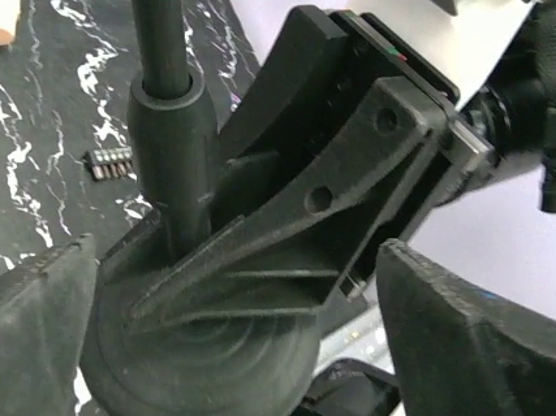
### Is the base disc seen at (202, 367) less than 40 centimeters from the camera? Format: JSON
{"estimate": true}

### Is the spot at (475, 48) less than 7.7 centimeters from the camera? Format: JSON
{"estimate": false}

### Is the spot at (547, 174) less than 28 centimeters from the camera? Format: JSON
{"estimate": true}

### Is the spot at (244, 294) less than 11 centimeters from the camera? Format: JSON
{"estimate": false}

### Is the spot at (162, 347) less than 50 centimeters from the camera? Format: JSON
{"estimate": true}

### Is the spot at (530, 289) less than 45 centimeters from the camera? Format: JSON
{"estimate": false}

